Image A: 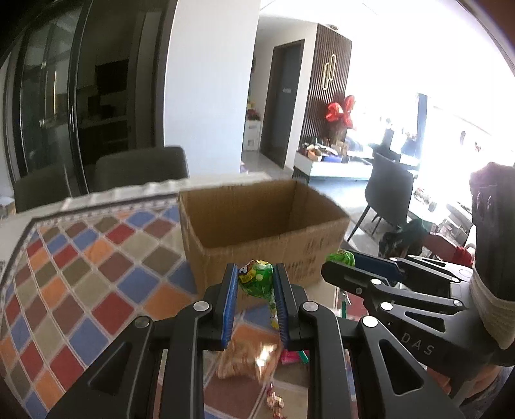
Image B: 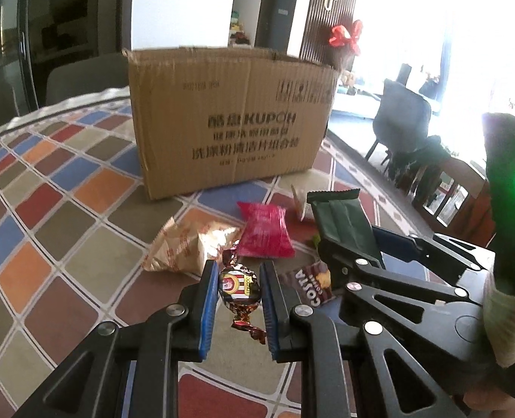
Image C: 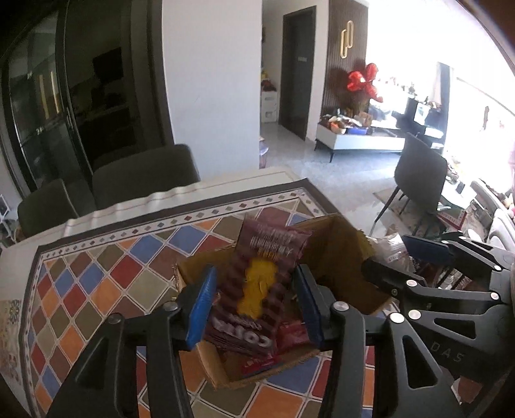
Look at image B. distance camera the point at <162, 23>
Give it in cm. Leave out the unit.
91.7
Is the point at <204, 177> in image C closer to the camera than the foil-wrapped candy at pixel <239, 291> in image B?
no
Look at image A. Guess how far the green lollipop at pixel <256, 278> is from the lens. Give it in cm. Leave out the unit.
12.4
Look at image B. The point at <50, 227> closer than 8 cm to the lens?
no
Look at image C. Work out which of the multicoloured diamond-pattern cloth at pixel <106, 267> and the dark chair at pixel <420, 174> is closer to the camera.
multicoloured diamond-pattern cloth
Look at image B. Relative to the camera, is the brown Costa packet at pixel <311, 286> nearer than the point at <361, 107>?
yes
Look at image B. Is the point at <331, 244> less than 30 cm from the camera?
yes
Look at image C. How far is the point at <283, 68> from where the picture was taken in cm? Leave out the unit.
255.6
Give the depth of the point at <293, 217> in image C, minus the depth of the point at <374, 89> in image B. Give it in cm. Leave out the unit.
-229.6
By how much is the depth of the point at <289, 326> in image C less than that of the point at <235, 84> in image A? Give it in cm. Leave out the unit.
89.7
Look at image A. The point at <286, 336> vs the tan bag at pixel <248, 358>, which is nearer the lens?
point at <286, 336>
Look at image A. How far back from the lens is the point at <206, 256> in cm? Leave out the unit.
19.0
